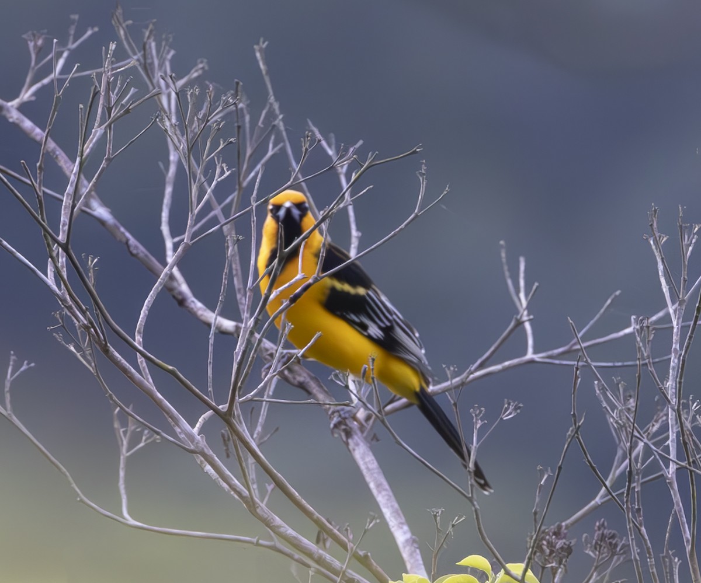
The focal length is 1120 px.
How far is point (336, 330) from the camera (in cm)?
58.2
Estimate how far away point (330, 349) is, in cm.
58.3
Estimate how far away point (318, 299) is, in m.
0.578
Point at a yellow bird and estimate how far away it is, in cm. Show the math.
Location: (346, 314)
Edges: (266, 218), (491, 489)
Size in the image = √((491 - 266)² + (489 - 218)²) = 352 px
Real size ≈ 18.5 cm
Depth = focal length · real size / size in the image = 1120 · 18.5 / 352 = 58.9 cm
